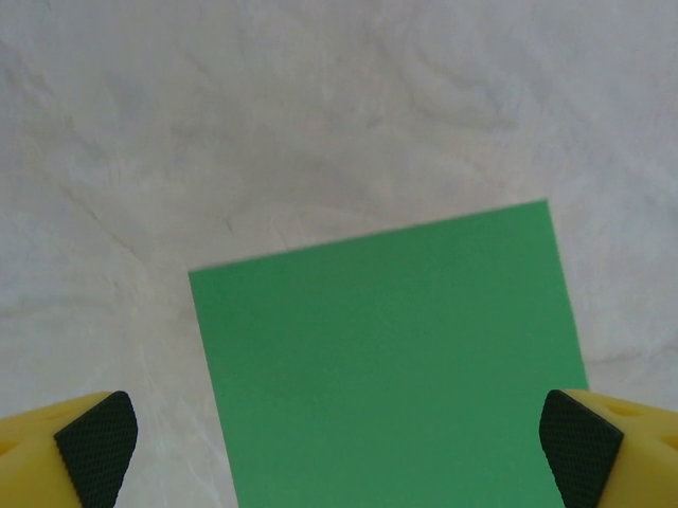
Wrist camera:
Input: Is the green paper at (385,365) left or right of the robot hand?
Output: right
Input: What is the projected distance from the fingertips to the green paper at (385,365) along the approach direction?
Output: 0.089 m
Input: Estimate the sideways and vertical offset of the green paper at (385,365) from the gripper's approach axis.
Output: right: 0.025 m, then down: 0.064 m
